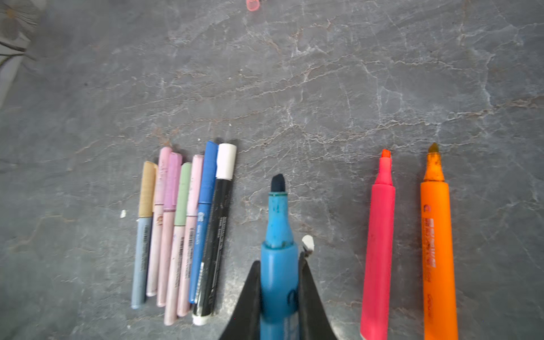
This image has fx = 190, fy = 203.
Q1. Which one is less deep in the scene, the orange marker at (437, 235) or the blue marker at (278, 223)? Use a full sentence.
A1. Of the two, the orange marker at (437, 235) and the blue marker at (278, 223), the one nearest the camera is the blue marker.

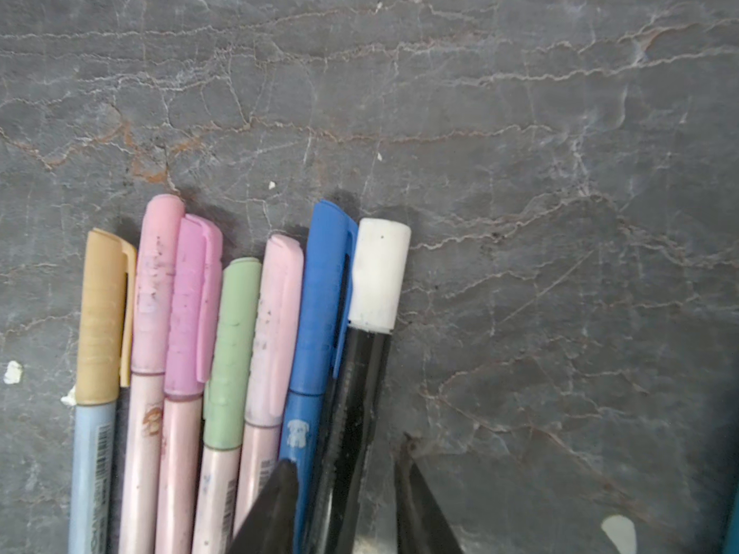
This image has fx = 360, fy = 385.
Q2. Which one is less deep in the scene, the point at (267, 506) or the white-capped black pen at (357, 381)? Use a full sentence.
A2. Of the two, the point at (267, 506) and the white-capped black pen at (357, 381), the one nearest the camera is the point at (267, 506).

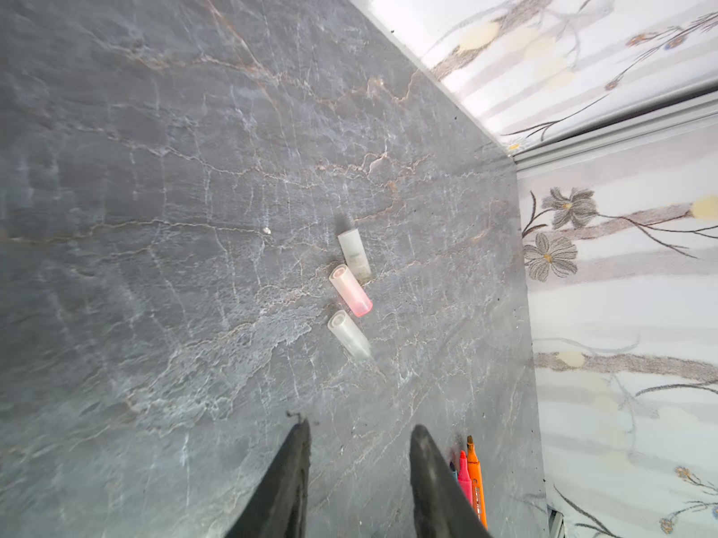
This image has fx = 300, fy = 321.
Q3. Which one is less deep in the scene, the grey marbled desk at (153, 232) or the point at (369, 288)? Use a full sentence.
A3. Of the two, the grey marbled desk at (153, 232) and the point at (369, 288), the one nearest the camera is the grey marbled desk at (153, 232).

